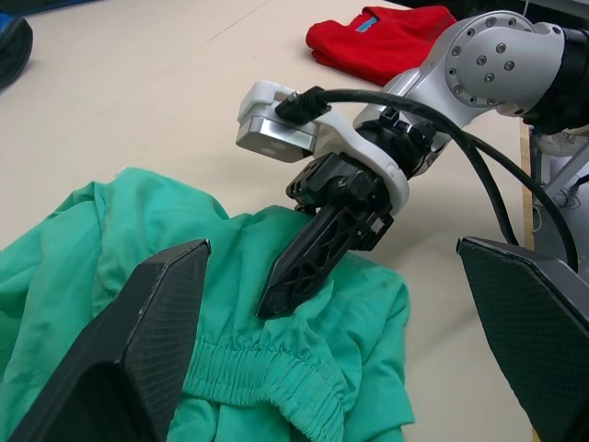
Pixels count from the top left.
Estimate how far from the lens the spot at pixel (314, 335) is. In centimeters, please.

I'd say 17cm.

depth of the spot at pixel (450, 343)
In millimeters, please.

Depth: 204mm.

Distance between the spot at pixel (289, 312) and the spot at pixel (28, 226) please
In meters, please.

It's about 0.18m.

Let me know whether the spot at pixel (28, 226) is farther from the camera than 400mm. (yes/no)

No

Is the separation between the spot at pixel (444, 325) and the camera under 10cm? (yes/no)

No

